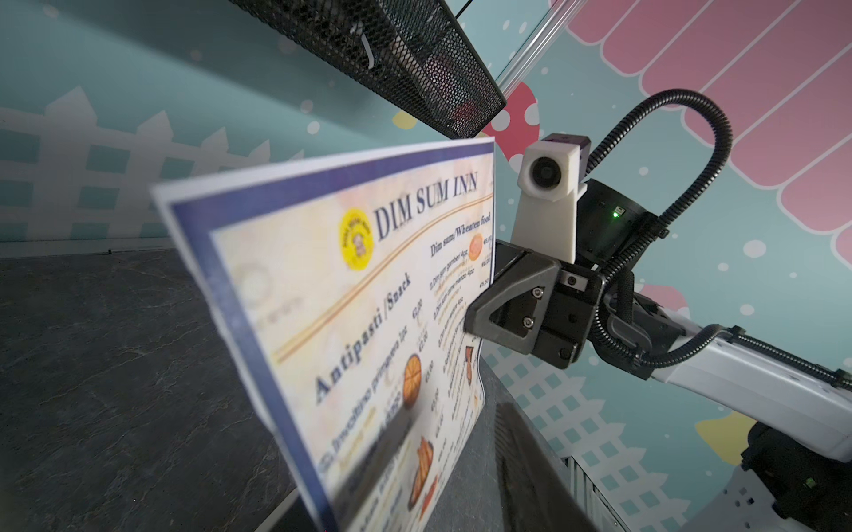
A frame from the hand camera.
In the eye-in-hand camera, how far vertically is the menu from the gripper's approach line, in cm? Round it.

A correction of 6 cm up.

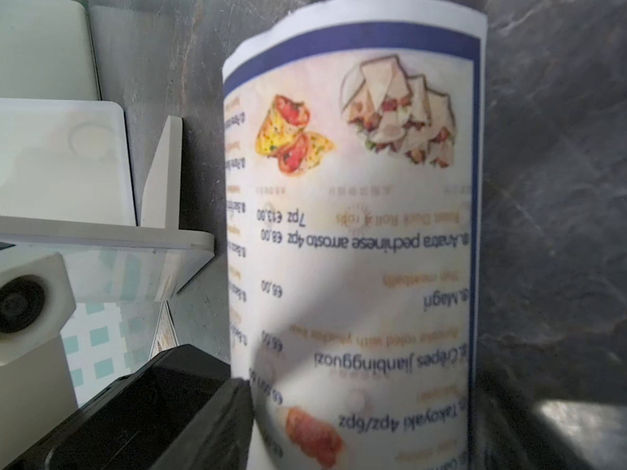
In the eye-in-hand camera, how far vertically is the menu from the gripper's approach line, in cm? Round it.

A correction of 7 cm up.

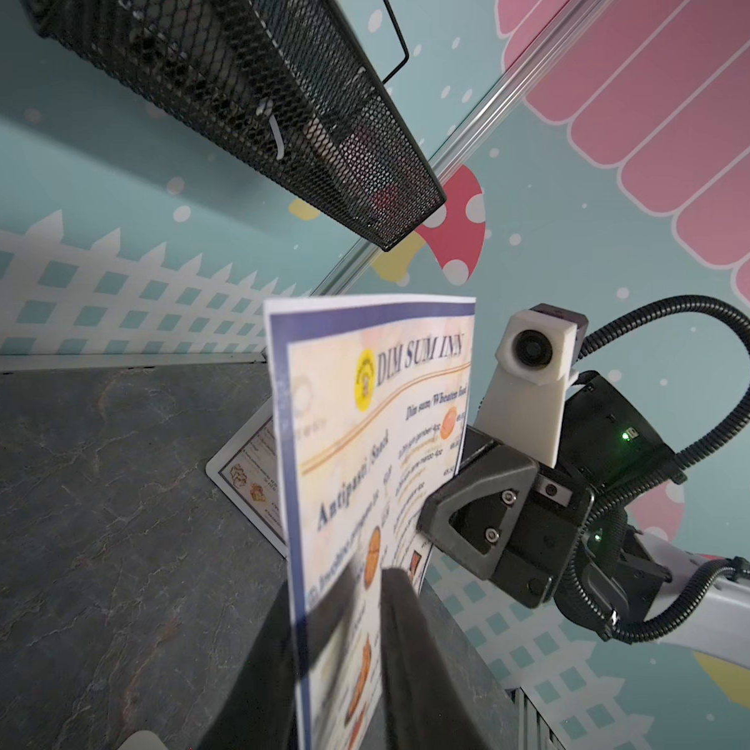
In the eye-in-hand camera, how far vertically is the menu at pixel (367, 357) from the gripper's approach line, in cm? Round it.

A correction of 5 cm up.

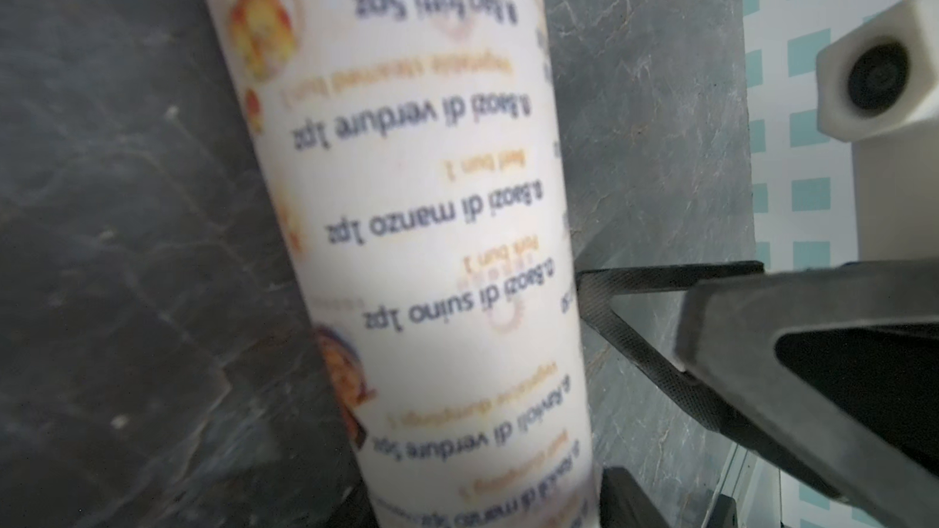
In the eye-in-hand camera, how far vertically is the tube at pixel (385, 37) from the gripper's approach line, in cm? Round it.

A correction of 9 cm up.

